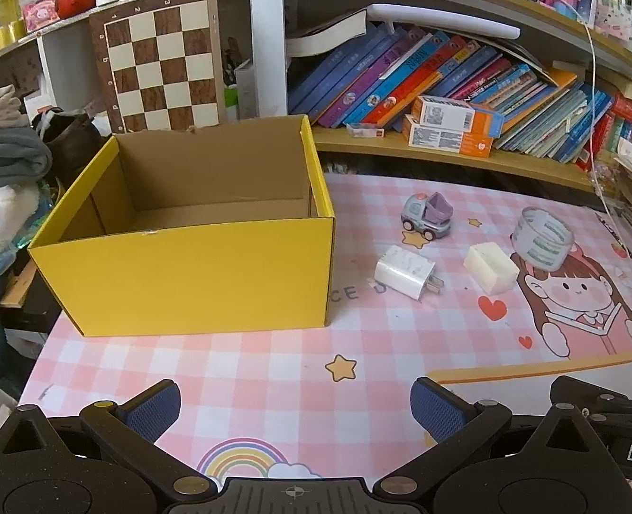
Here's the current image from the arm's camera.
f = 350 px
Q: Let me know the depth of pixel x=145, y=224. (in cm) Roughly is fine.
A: Approximately 42 centimeters.
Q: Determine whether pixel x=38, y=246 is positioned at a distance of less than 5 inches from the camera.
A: no
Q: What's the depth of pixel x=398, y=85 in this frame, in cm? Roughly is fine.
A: About 52 centimeters from the camera.
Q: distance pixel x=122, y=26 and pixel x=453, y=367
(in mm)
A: Approximately 494 millimeters.
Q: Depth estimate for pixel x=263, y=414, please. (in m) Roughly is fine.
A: Estimated at 0.25 meters.
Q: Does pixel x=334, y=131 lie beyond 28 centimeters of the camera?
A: yes
